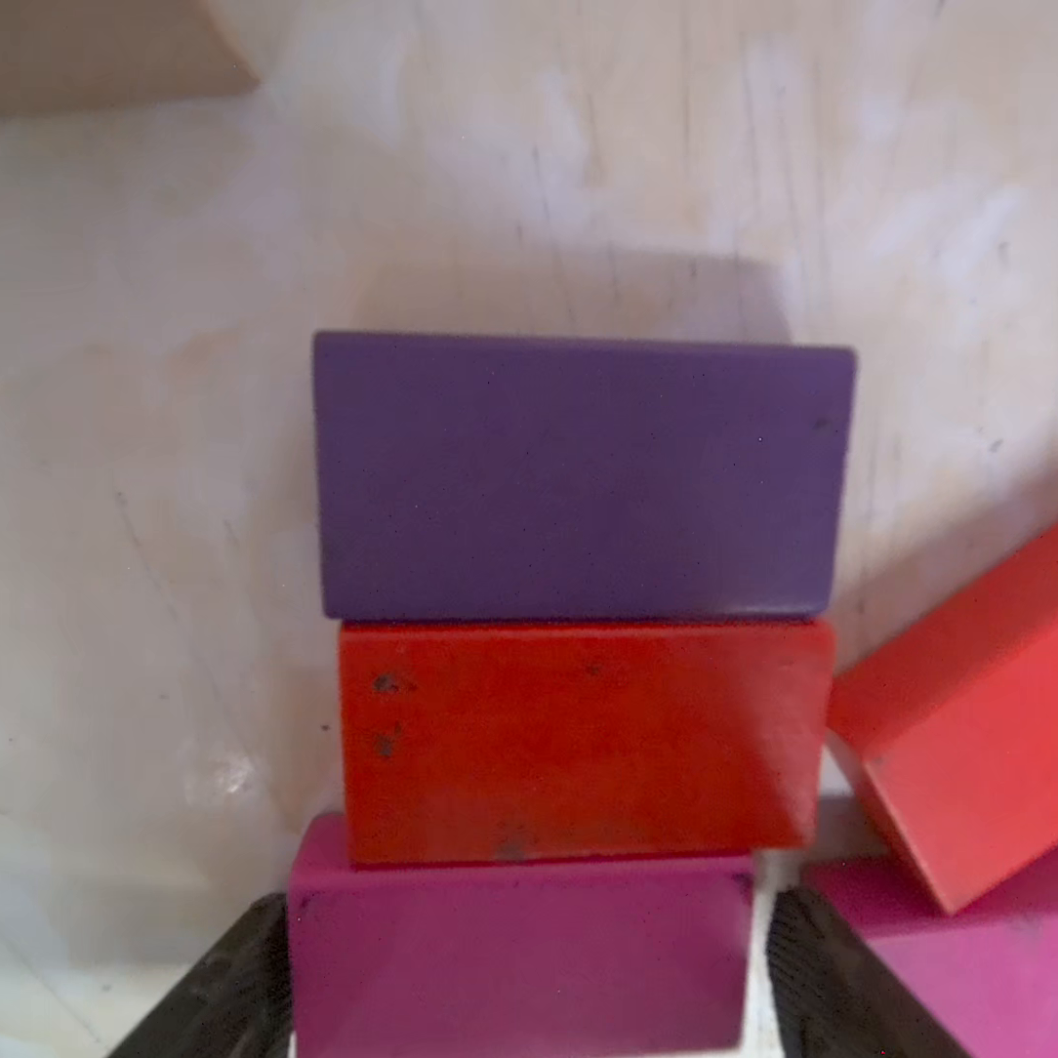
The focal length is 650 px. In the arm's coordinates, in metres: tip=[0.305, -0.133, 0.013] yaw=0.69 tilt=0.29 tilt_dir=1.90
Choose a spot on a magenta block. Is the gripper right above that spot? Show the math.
Magenta block: at (516, 964)
Going straight down, the gripper lands at: (525, 932)
Error right in the image: about -0.002 m
Error up in the image: about 0.003 m
Image right, in the arm's axes = (cos(yaw), sin(yaw)) = (cos(0.69), sin(0.69)) = (0.771, 0.637)
Image up, in the arm's axes = (-sin(yaw), cos(yaw)) = (-0.637, 0.771)
Move = error right * image right + error up * image up = -0.002 * (0.771, 0.637) + 0.003 * (-0.637, 0.771) = (-0.003, 0.001) m
Goal = tip + move = (0.305, -0.133) + (-0.003, 0.001) = (0.302, -0.132) m
Distance to move = sqrt((-0.003)^2 + 0.001^2) = 0.003 m
Lined up (within 0.02 m)? 0.003 < 0.02, so yes
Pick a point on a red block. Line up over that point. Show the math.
Red block: at (582, 740)
Going straight down, the gripper lands at: (525, 932)
Error right in the image: about 0.006 m
Error up in the image: about 0.033 m
Image right, in the arm's axes = (cos(yaw), sin(yaw)) = (cos(0.69), sin(0.69)) = (0.771, 0.637)
Image up, in the arm's axes = (-sin(yaw), cos(yaw)) = (-0.637, 0.771)
Move = error right * image right + error up * image up = 0.006 * (0.771, 0.637) + 0.033 * (-0.637, 0.771) = (-0.016, 0.029) m
Goal = tip + move = (0.305, -0.133) + (-0.016, 0.029) = (0.289, -0.104) m
Distance to move = sqrt((-0.016)^2 + 0.029^2) = 0.033 m
Lined up before moving (within 0.02 m)? 0.033 >= 0.02, so no
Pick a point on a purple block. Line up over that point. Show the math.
Purple block: at (582, 476)
Going straight down, the gripper lands at: (525, 932)
Error right in the image: about 0.005 m
Error up in the image: about 0.062 m
Image right, in the arm's axes = (cos(yaw), sin(yaw)) = (cos(0.69), sin(0.69)) = (0.771, 0.637)
Image up, in the arm's axes = (-sin(yaw), cos(yaw)) = (-0.637, 0.771)
Move = error right * image right + error up * image up = 0.005 * (0.771, 0.637) + 0.062 * (-0.637, 0.771) = (-0.036, 0.051) m
Goal = tip + move = (0.305, -0.133) + (-0.036, 0.051) = (0.269, -0.082) m
Distance to move = sqrt((-0.036)^2 + 0.051^2) = 0.062 m
Lined up before moving (within 0.02 m)? 0.062 >= 0.02, so no
